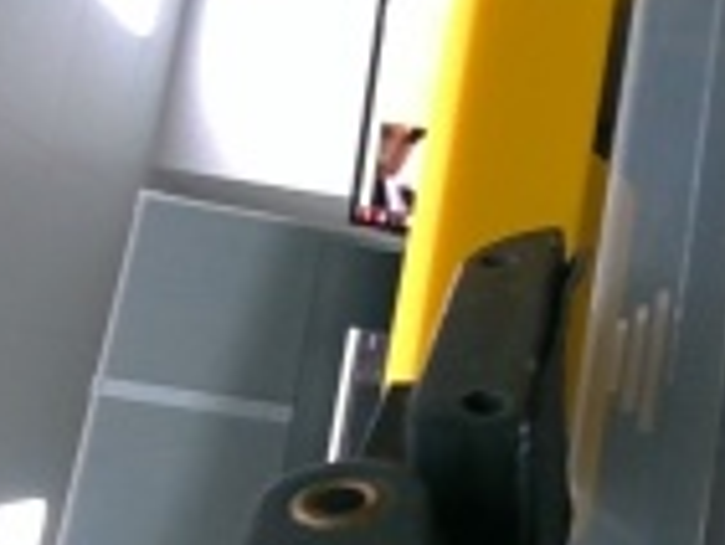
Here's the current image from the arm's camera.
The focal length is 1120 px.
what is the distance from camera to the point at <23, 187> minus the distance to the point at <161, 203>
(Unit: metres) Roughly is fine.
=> 1.4
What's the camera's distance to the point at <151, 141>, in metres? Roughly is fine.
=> 3.9
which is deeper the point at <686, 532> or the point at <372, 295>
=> point at <372, 295>
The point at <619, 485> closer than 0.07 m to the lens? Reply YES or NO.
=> NO
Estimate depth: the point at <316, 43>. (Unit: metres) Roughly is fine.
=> 3.8
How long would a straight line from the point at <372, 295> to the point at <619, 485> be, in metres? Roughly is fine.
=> 1.6
